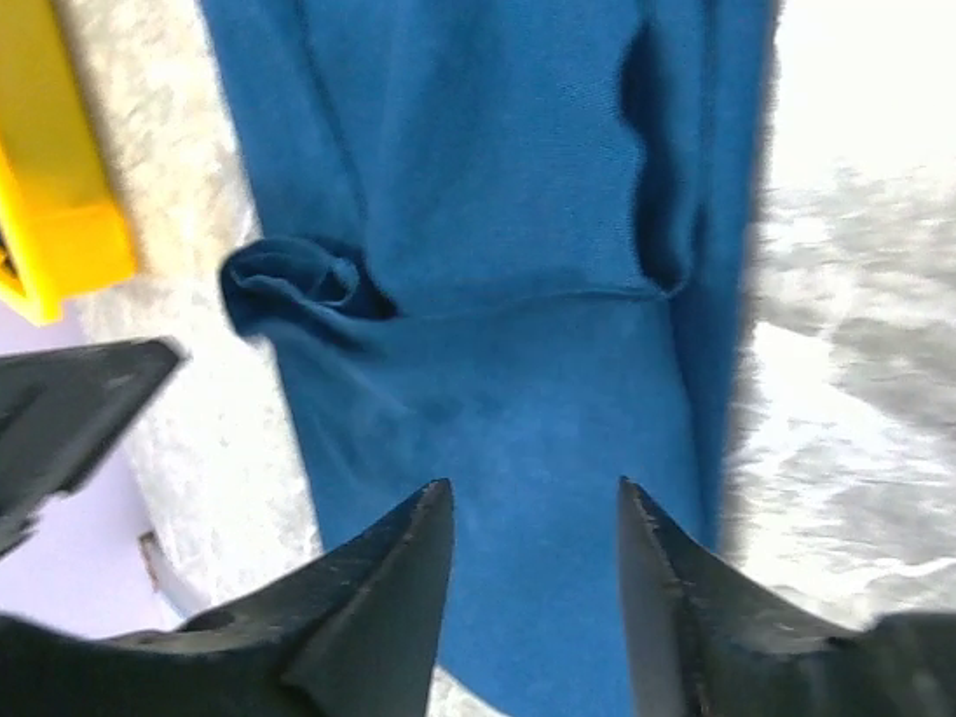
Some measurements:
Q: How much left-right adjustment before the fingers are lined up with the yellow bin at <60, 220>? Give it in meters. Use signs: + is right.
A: -0.29
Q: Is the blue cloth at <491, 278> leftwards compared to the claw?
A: yes
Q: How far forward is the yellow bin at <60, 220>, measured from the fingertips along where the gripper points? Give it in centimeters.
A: 26
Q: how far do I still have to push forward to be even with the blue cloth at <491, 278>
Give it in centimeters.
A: 8
